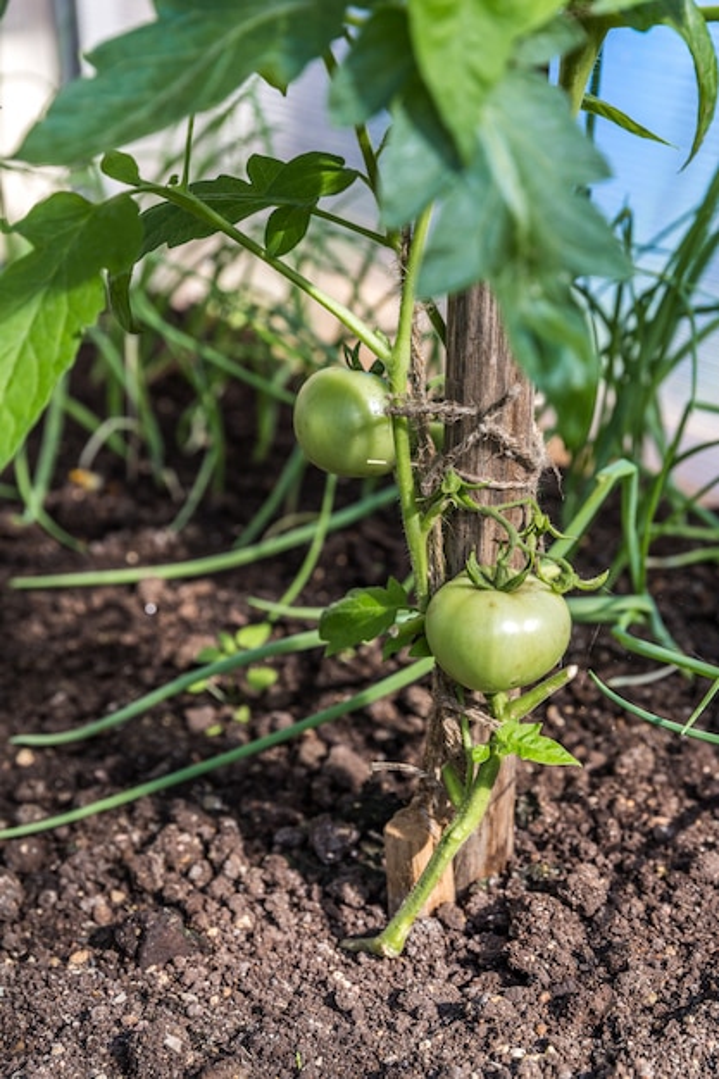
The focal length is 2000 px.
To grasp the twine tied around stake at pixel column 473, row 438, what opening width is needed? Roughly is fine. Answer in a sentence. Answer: The true width of the twine tied around stake at pixel column 473, row 438 is 76 mm.
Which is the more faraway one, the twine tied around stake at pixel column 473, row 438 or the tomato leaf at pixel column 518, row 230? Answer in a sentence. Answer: Of the twine tied around stake at pixel column 473, row 438 and the tomato leaf at pixel column 518, row 230, the one farther from the camera is the twine tied around stake.
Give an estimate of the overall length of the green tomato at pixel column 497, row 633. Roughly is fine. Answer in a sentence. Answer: In the real world, the longest dimension of the green tomato at pixel column 497, row 633 is about 62 mm.
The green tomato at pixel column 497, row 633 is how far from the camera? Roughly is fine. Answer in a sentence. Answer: The green tomato at pixel column 497, row 633 has a depth from the camera of 850 mm.
